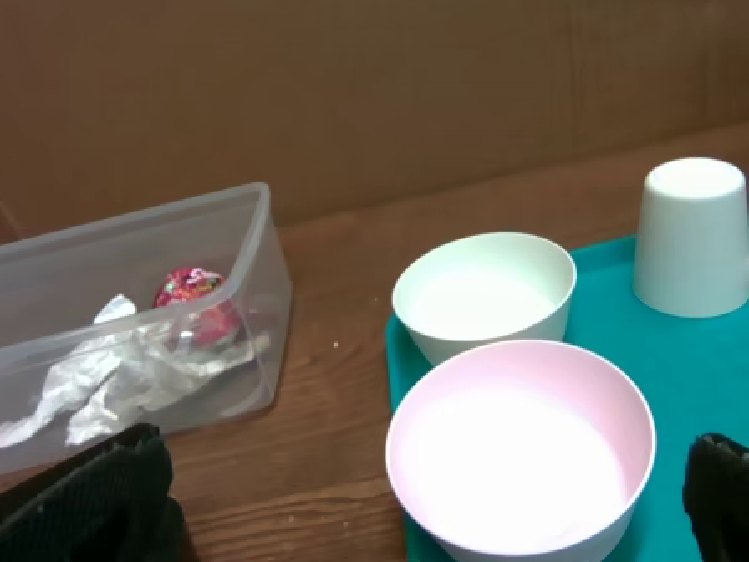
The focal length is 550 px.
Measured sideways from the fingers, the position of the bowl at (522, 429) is 49 mm to the right.
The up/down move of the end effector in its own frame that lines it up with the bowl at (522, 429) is 131 mm down.
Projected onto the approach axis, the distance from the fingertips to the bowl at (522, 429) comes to 147 mm.
